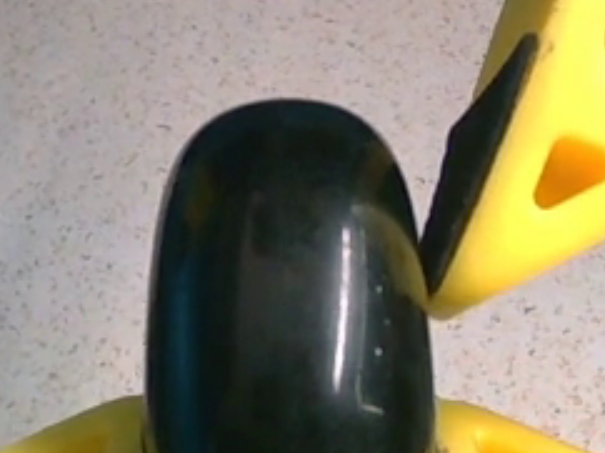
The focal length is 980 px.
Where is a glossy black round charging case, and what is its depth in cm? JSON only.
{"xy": [288, 359], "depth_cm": 5.9}
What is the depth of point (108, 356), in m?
0.427
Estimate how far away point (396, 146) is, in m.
0.501
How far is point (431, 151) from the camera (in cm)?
49.5
